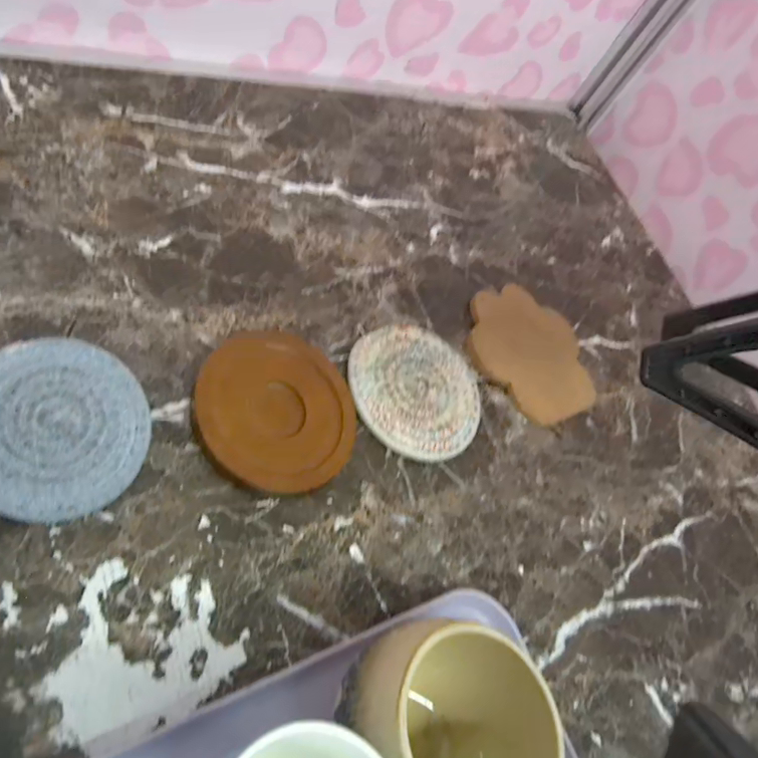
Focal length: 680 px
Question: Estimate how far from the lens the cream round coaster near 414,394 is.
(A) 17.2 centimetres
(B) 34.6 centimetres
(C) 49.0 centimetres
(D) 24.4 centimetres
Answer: (C) 49.0 centimetres

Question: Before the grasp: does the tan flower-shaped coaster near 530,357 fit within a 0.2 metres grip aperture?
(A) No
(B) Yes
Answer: (B) Yes

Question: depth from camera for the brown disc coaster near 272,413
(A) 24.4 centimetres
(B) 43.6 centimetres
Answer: (B) 43.6 centimetres

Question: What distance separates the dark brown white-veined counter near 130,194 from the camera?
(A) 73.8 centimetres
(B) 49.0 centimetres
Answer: (B) 49.0 centimetres

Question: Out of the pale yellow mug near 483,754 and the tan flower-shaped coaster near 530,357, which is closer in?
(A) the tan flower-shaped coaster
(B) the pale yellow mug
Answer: (B) the pale yellow mug

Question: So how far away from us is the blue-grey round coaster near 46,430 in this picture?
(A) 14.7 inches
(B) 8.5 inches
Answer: (A) 14.7 inches

